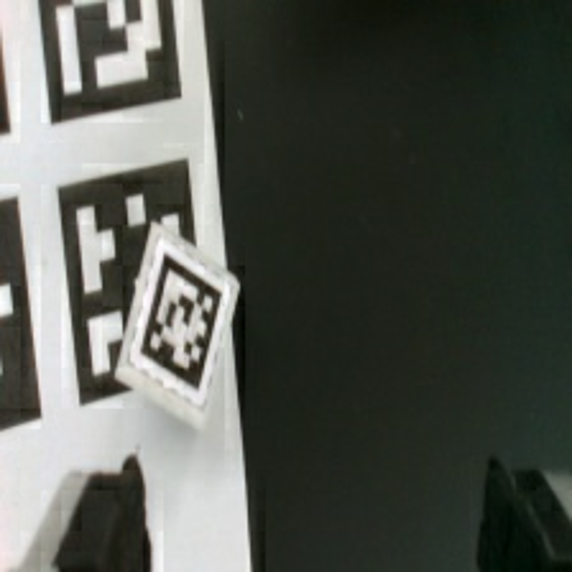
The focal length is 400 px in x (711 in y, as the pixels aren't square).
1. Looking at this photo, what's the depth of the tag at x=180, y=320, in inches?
Estimated at 5.2 in.
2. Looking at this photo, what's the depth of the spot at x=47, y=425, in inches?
Estimated at 6.0 in.
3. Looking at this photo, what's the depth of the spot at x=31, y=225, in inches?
Estimated at 5.9 in.
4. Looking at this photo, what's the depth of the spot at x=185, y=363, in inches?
Estimated at 5.2 in.
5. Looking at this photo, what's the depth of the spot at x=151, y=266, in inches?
Estimated at 5.1 in.
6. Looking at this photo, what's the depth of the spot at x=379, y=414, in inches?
Estimated at 6.9 in.
